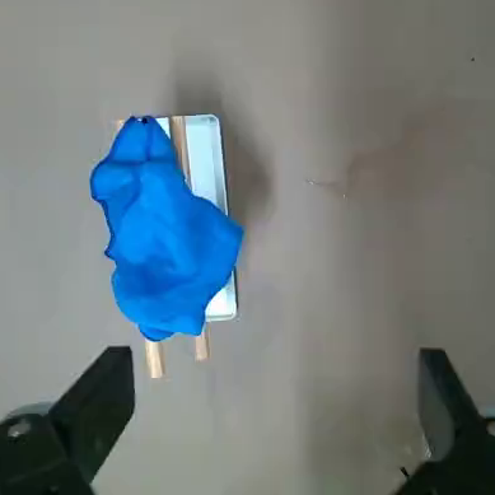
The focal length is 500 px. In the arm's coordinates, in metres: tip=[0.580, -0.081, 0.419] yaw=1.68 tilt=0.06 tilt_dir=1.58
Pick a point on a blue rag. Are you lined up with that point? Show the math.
Blue rag: pixel (163, 229)
Where the gripper would land: (282, 192)
Offset right in the picture ≈ -0.099 m
Offset up in the picture ≈ -0.010 m
Picture right, in the arm's axes = (cos(yaw), sin(yaw)) = (cos(1.68), sin(1.68)) = (-0.109, 0.994)
Picture up, in the arm's axes = (-sin(yaw), cos(yaw)) = (-0.994, -0.109)
Move = offset right × picture right + offset up × picture up = -0.099 × (-0.109, 0.994) + (-0.010) × (-0.994, -0.109) = (0.021, -0.097) m
New position = tip + move = (0.580, -0.081) + (0.021, -0.097) = (0.601, -0.178) m
Distance to move = √(0.021² + (-0.097)²) = 0.099 m
Lined up (within 0.02 m)? 0.099 ≥ 0.02, so no
